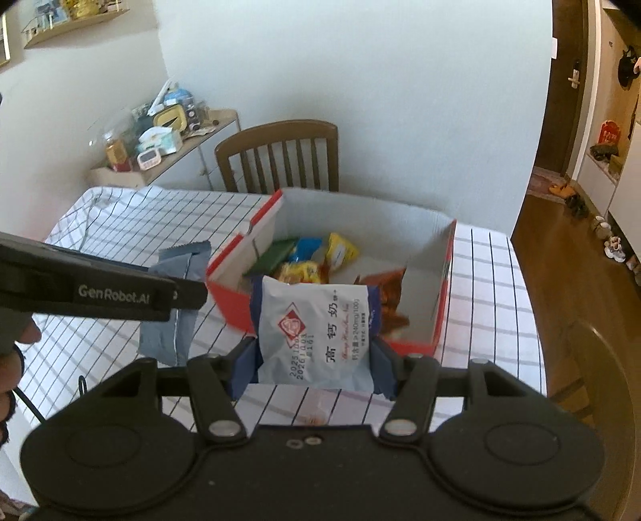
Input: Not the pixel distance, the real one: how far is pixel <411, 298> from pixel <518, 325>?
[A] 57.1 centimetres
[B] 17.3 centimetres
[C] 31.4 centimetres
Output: B
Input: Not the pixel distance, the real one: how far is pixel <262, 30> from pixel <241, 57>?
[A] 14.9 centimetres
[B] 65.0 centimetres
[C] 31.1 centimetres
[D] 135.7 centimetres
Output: A
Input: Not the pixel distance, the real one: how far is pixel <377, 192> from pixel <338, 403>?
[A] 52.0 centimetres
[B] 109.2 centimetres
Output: B
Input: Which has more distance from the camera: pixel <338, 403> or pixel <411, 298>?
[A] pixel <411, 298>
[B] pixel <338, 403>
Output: A
